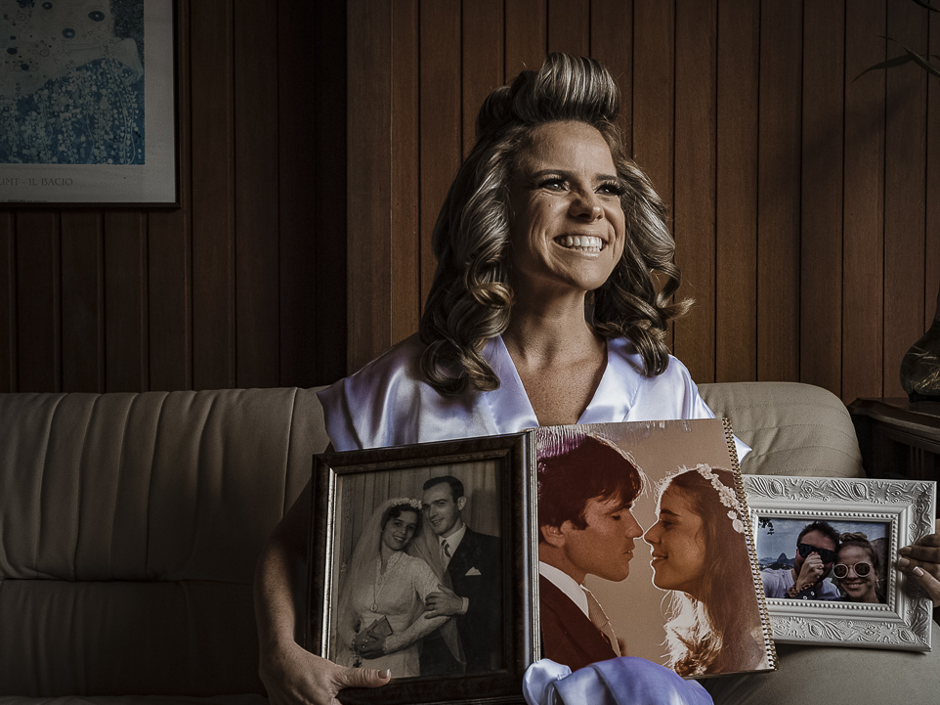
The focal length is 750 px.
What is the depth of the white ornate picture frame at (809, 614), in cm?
127.8
